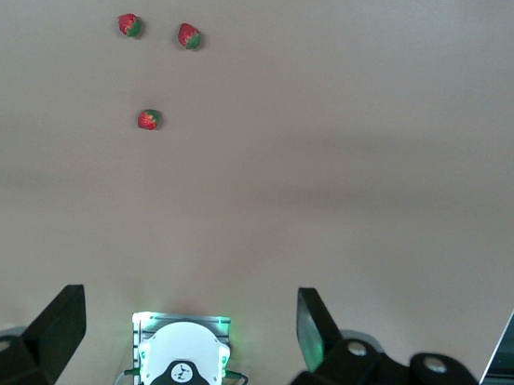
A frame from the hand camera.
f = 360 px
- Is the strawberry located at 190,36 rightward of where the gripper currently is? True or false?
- False
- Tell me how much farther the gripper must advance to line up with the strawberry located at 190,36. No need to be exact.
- 39 centimetres
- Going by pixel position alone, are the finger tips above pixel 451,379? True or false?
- True
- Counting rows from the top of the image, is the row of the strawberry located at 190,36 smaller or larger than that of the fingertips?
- Smaller
